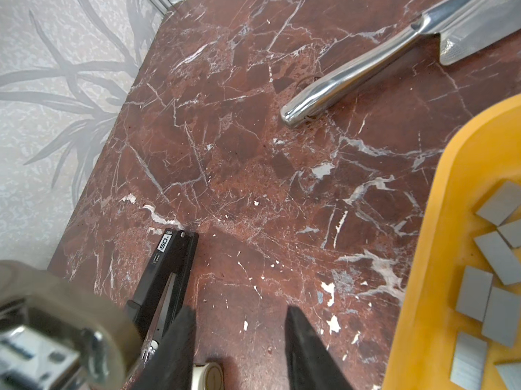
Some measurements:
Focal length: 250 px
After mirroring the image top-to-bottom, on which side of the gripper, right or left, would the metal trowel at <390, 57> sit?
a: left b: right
b: right
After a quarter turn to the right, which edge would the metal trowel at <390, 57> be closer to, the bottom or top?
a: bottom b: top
a: bottom
